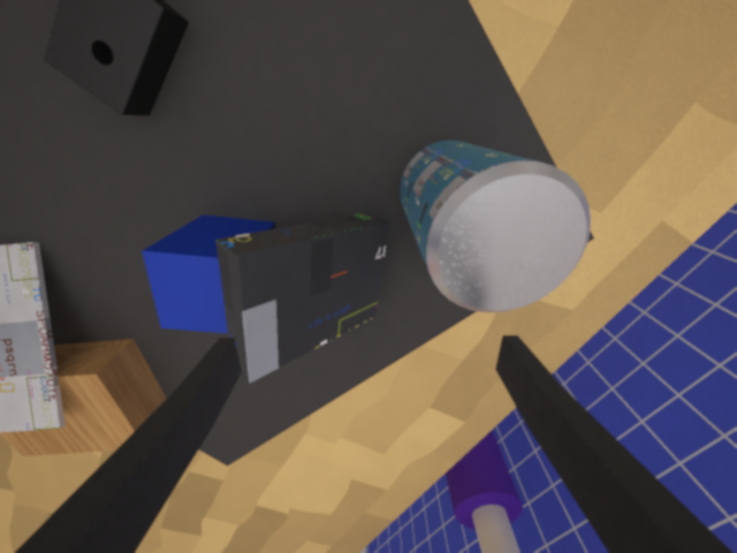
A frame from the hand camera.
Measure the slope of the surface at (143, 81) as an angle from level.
~90°
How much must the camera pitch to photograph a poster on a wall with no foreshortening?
~63°
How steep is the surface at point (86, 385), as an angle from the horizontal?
~0°
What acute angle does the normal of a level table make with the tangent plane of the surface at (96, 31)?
~90°
